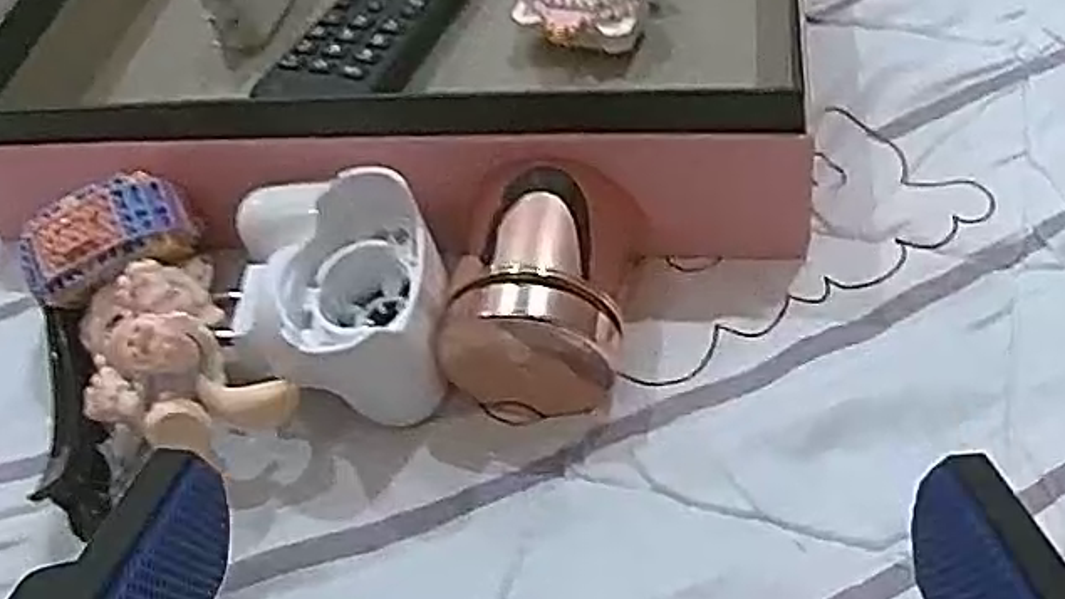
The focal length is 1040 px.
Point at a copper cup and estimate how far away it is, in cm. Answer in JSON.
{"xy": [532, 316], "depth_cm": 24.3}
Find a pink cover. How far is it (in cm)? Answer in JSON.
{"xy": [718, 193], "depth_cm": 27.7}
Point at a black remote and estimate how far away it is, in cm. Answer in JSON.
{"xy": [393, 12], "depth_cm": 36.6}
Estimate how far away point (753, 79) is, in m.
0.341
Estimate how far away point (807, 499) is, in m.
0.236
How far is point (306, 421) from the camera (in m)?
0.271
